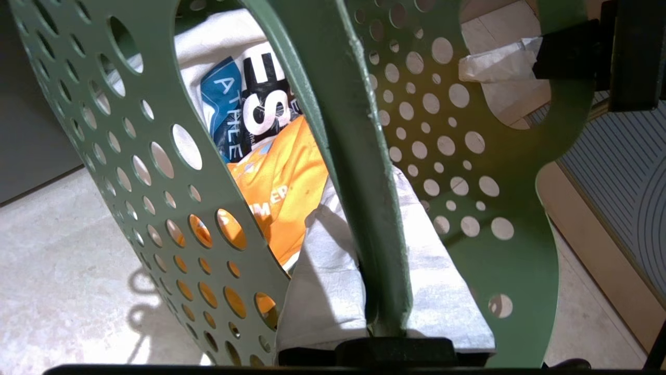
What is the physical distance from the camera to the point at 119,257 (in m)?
0.557

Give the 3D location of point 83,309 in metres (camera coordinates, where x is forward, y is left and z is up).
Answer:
(0.512, 0.387, -0.181)

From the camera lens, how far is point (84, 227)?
55.4 cm

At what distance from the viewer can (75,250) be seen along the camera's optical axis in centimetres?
53.7

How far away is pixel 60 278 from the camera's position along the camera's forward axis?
51.6 cm

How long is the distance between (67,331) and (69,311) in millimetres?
28

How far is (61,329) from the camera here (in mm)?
493

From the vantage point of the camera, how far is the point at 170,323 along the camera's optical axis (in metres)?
0.544

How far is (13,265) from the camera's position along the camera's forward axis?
0.502 metres

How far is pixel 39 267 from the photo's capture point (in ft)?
1.679

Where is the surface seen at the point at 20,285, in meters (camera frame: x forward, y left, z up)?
(0.495, 0.469, -0.140)

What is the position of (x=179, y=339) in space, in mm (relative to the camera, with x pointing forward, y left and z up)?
(541, 252, -240)

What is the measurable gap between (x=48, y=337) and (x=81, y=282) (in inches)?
3.24

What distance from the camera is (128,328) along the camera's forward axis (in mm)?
523
